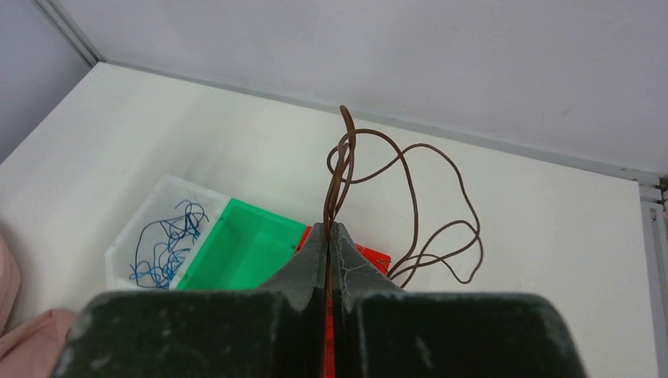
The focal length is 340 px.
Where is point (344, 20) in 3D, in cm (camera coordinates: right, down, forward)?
(1.9, -25.9, 51.8)

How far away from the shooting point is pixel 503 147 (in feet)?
2.002

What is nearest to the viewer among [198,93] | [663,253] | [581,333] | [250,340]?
[250,340]

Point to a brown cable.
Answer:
(345,118)

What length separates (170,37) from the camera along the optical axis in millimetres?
670

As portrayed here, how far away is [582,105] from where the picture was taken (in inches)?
20.06

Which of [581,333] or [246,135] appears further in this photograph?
[246,135]

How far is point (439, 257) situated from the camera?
20.21 inches

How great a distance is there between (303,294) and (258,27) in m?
0.603

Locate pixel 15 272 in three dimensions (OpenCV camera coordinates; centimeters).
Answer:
(-48.0, 12.5, 51.1)

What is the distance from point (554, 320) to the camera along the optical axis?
3.2 centimetres

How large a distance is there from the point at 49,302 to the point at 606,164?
36.65 inches

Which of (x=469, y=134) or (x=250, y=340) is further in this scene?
(x=469, y=134)

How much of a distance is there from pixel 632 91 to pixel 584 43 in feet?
0.362

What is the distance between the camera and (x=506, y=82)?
518 mm

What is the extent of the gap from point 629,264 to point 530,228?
0.457 feet

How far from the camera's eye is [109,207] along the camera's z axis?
1.921 ft

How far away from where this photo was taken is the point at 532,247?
0.512 meters
